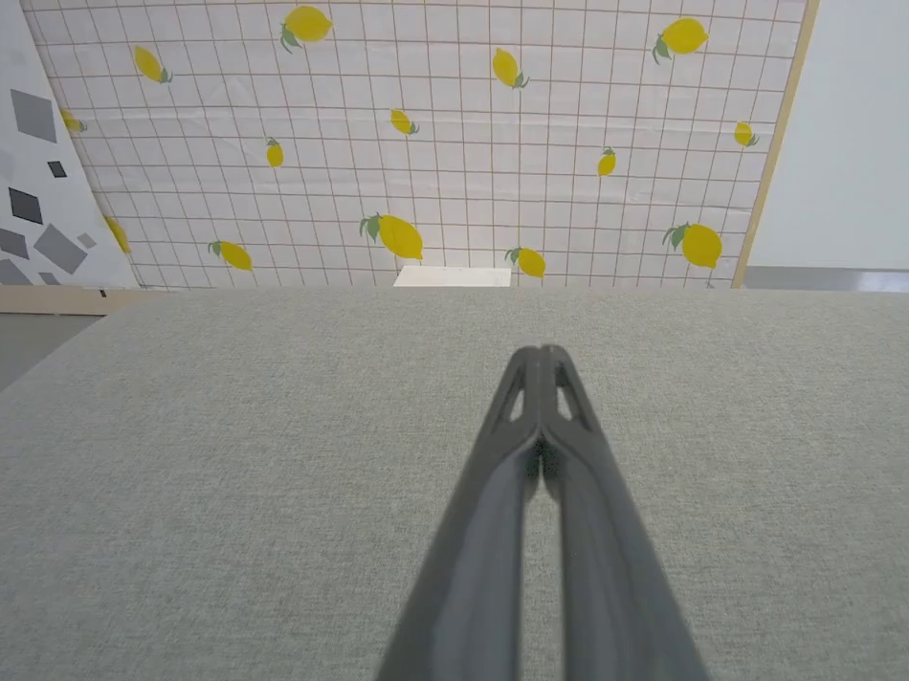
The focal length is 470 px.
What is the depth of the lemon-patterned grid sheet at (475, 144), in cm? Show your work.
Actual size: about 122.6 cm
Edges: (77, 144), (769, 144)
Size in pixels = 769 - 77 = 692 px
Distance = focal length * actual size / size in pixels = 470 * 122.6 / 692 = 83.3 cm
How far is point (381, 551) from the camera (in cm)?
19.8
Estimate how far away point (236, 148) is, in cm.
80.7
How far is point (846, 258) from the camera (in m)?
1.099
